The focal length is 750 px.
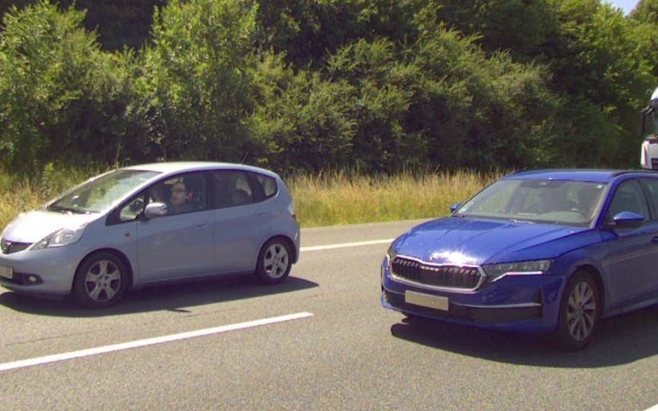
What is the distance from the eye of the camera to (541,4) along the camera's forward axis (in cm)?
3620

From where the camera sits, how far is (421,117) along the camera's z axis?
28122 millimetres

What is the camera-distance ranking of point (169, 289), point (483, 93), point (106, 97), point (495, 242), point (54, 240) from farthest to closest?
point (483, 93), point (106, 97), point (169, 289), point (54, 240), point (495, 242)

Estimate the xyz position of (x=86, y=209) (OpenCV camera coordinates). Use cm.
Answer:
(-267, 4, 798)

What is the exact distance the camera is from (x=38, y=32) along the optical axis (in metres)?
21.0

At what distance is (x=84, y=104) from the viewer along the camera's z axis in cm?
2259

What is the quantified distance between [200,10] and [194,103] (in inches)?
97.9

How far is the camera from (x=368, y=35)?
30.0 m

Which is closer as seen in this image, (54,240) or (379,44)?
(54,240)

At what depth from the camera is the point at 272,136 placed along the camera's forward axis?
22.5 meters

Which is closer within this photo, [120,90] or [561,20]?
[120,90]

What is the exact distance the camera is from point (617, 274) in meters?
6.86

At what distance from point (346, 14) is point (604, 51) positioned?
17.8 metres

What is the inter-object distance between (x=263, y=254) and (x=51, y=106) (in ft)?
38.4

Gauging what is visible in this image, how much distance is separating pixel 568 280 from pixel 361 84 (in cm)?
2171

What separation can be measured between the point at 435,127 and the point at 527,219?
858 inches

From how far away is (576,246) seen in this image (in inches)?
255

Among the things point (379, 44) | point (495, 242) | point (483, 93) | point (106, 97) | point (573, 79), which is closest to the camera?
point (495, 242)

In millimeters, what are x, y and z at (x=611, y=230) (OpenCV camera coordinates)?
(2436, 199, 6968)

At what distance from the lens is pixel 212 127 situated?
20.1 meters

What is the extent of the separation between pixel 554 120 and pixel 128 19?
18.7m

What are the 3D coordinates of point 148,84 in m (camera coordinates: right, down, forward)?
(-5.06, -3.26, 20.38)

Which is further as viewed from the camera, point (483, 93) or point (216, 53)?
point (483, 93)
